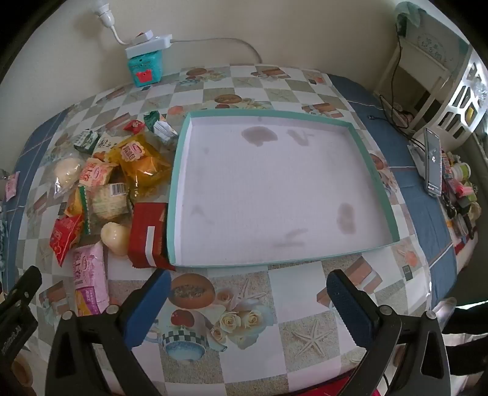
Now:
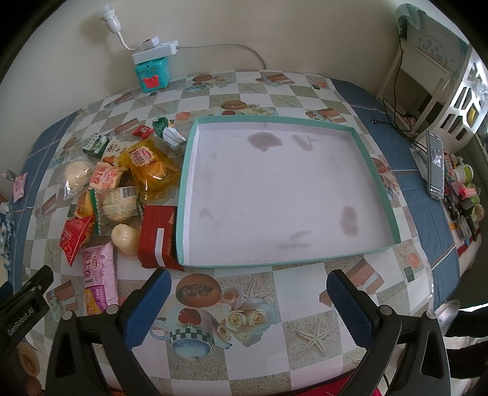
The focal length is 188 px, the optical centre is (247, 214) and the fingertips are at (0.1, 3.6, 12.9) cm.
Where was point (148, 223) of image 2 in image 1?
[138, 220]
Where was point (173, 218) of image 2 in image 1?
[163, 215]
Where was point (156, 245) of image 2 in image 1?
[147, 244]
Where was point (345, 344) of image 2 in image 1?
[343, 345]
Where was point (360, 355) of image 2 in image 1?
[358, 355]
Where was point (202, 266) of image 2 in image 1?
[194, 266]
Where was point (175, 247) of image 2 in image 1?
[166, 246]
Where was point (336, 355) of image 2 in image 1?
[334, 356]
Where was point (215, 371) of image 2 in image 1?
[210, 374]
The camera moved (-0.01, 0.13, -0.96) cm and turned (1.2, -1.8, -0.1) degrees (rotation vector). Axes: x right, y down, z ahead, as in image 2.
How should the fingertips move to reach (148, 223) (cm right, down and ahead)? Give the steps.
In image 1: (138, 220)
Lens distortion: too large to triangulate
Estimated depth ≈ 19.5 cm
Right of the camera ≈ -11.3 cm
Down from the camera ≈ 1.0 cm
Offset = (right, down, depth) - fingertips = (-11.3, 1.0, 19.5) - (0.1, 3.6, 12.9) = (-11.4, -2.6, 6.6) cm
Would closing now pinch that exact spot? no
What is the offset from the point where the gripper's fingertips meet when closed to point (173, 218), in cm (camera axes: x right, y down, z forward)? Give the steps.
In image 1: (163, 215)
Lens distortion: small
Corrected for the turn = (163, 215) rotated by (-1.2, 1.8, 0.1) degrees = (170, 219)
Shift in x = 170 - 173 = -3 px, too small to triangulate
Estimated depth ≈ 20.1 cm
Right of the camera ≈ -8.4 cm
Down from the camera ≈ 0.4 cm
Offset = (right, down, depth) - fingertips = (-8.4, 0.4, 20.1) - (0.1, 3.6, 12.9) = (-8.5, -3.2, 7.2) cm
Would closing now pinch that exact spot? no
